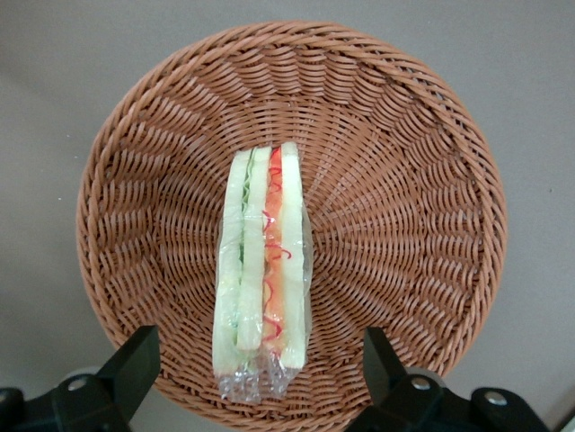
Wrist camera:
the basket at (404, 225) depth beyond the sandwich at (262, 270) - 0.08 m.
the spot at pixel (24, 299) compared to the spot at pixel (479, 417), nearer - The spot at pixel (479, 417).
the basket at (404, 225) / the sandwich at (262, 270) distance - 0.13 m.
